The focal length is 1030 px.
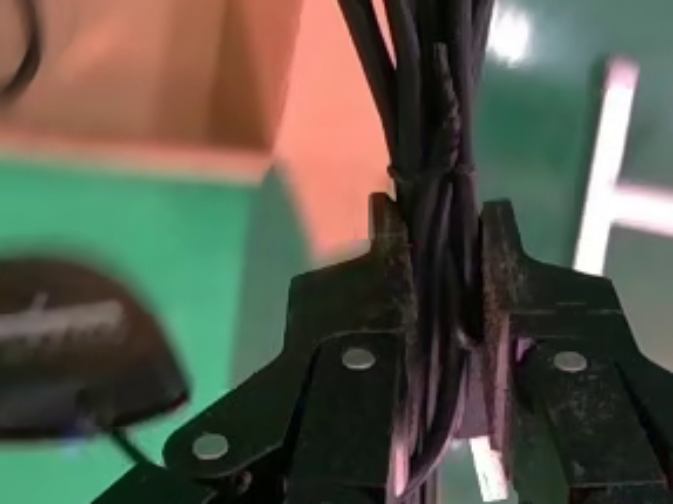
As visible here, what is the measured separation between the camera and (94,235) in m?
0.43

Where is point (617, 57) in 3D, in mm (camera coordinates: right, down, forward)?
(171, -118, 610)

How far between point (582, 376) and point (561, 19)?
49.7 centimetres

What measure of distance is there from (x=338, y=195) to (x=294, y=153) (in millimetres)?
43

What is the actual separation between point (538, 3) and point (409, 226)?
0.45 meters

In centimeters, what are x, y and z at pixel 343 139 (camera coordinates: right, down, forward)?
(0.4, -5.2, 47.0)

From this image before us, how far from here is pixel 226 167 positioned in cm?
41.4

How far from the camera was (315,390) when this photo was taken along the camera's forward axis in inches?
4.27

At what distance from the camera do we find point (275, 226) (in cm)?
48.2

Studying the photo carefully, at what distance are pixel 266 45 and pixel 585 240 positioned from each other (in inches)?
10.82

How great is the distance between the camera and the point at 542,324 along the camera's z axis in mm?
121

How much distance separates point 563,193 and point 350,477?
0.53m

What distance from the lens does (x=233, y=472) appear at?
0.10 meters

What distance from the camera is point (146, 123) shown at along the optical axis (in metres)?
0.43

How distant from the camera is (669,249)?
2.225 ft

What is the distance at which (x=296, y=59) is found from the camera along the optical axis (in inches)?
16.93

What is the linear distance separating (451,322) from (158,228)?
1.023 feet

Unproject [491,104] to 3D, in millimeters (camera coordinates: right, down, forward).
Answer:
(85, -81, 554)
